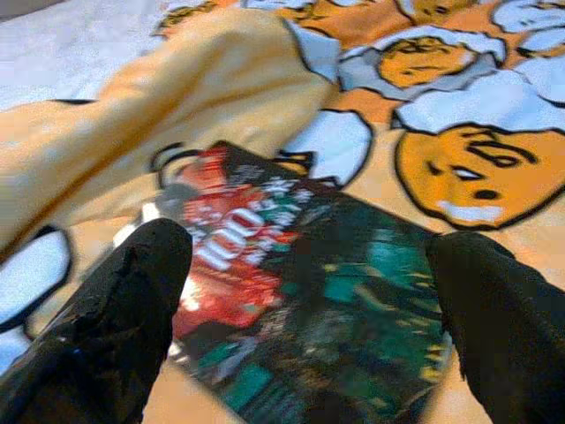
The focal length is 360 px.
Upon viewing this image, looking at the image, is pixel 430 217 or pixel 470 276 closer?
pixel 470 276

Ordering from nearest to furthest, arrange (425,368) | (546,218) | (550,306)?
1. (550,306)
2. (425,368)
3. (546,218)

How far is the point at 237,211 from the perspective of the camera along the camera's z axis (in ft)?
0.765

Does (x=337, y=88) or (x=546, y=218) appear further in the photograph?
(x=337, y=88)

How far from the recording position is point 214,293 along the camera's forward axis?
20.1 cm

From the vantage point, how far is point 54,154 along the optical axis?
0.242 meters

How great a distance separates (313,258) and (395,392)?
0.078m

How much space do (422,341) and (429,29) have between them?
1.455 feet

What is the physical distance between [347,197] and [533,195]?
0.407ft

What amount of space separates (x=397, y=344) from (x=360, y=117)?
217mm

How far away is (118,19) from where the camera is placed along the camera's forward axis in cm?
89.0

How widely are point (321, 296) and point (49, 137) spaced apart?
21.3 centimetres

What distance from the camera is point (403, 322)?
0.180m

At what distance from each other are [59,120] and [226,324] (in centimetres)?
20.4

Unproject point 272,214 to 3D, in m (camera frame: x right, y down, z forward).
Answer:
(-0.006, 0.003, 0.229)

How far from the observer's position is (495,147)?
0.904 feet

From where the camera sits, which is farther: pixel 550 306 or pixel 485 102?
pixel 485 102

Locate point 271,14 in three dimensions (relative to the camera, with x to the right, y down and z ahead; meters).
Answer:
(-0.010, -0.169, 0.310)

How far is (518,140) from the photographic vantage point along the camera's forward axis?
0.278m

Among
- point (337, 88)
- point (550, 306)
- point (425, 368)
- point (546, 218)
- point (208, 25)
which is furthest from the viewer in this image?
point (337, 88)

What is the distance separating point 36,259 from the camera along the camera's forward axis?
0.229m

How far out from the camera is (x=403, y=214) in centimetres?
24.0

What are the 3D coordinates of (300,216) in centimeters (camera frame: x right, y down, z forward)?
(1.1, 0.4, 22.5)
